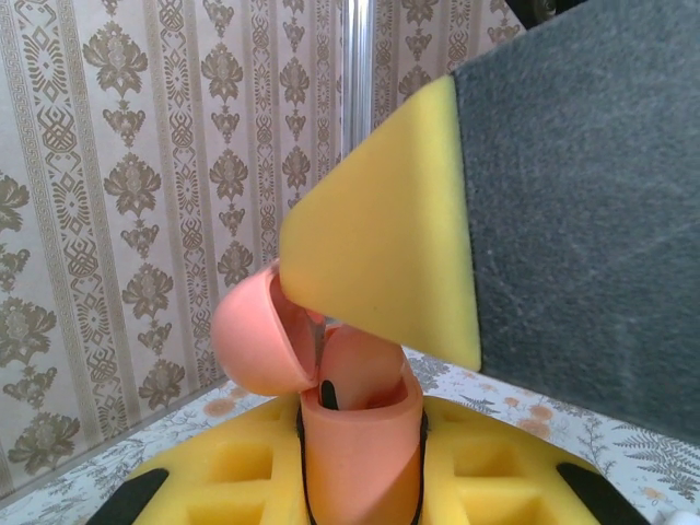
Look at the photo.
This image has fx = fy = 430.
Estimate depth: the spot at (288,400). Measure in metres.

0.086 metres

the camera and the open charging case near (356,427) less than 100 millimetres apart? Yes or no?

yes

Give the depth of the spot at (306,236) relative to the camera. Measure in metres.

0.069 metres

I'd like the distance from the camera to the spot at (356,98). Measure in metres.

0.779 metres

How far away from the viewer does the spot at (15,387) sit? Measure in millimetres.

440 millimetres

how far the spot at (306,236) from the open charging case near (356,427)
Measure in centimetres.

3.1 centimetres

